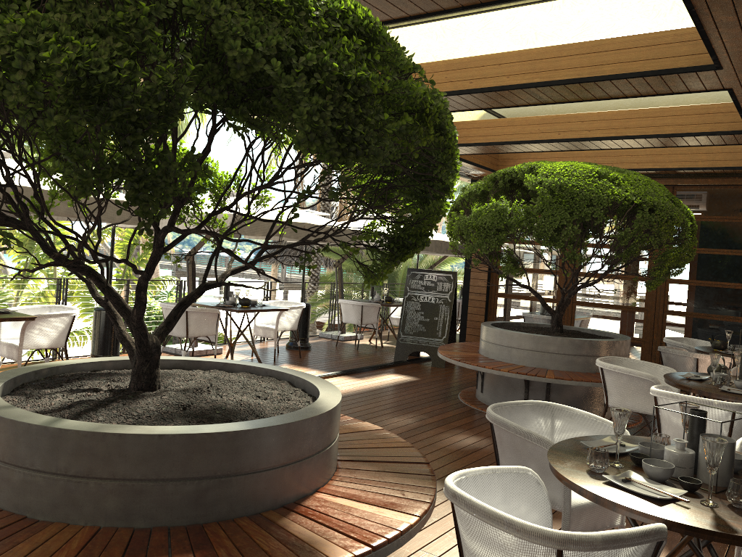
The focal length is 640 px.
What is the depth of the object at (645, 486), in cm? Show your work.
Endpoints: (613, 475), (688, 502)
Real size ≈ 28.7 cm
Size in pixels = √((688 − 613)² + (502 − 475)²) = 80 px
Depth = focal length × real size ÷ size in pixels = 640 × 28.7 ÷ 80 = 229.6 cm
